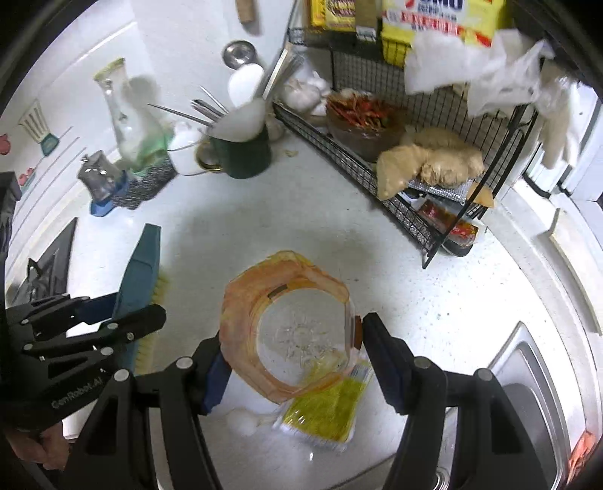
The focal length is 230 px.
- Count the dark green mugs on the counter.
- There is one dark green mug.
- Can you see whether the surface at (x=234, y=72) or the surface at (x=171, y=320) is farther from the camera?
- It would be the surface at (x=234, y=72).
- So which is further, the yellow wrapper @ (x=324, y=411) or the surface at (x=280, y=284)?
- The yellow wrapper @ (x=324, y=411) is farther.
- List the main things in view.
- Black gripper arms, round container, yellow packet, green mug, utensils, glass bottle, brush, wire rack, ginger, dried red chillies, garlic, white plastic bags, metal sink
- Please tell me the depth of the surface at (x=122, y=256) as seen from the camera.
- Close to 28 cm.
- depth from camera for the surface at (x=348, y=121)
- It's about 27 cm away.
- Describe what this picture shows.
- Black gripper arms hold a round, clear-centred container with an orange-brown rim above a white kitchen counter, with a wire rack of food, utensils and a metal sink around it.
